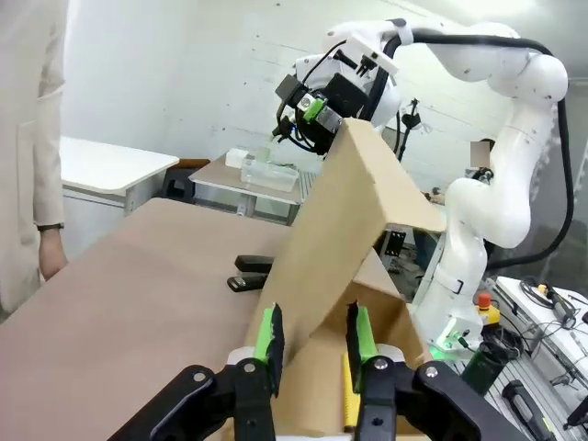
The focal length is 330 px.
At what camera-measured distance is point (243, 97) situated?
2.864 metres

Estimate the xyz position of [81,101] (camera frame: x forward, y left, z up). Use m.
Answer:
(1.532, 1.208, 0.706)

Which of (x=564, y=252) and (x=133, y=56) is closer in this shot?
(x=133, y=56)

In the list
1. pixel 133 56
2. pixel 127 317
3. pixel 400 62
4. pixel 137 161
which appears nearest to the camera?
pixel 127 317

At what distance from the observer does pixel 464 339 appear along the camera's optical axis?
28.18 inches

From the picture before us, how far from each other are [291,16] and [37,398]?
3.206 metres

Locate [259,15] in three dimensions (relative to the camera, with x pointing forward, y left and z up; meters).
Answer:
(2.620, 0.314, 1.928)

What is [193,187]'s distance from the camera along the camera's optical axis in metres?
2.833

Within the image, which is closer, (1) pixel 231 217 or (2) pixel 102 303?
(2) pixel 102 303

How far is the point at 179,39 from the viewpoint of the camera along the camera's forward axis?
252.0 centimetres

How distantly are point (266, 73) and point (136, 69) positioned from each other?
1.211 meters

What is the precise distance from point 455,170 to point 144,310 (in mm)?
3495

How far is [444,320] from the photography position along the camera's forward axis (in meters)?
0.698

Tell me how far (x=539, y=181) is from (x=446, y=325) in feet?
9.594

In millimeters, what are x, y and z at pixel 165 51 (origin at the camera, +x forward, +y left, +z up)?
(2367, 1063, 1443)

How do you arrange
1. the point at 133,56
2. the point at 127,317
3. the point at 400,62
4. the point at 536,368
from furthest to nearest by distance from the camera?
1. the point at 400,62
2. the point at 133,56
3. the point at 536,368
4. the point at 127,317

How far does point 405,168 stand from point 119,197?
2801mm

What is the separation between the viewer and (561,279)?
7.751 feet

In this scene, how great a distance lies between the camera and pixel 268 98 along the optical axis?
288.7 centimetres

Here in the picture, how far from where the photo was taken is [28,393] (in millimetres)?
224

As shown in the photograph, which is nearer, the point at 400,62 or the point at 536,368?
the point at 536,368

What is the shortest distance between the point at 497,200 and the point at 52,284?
80.8 cm

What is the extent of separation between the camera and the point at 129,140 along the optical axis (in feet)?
7.426
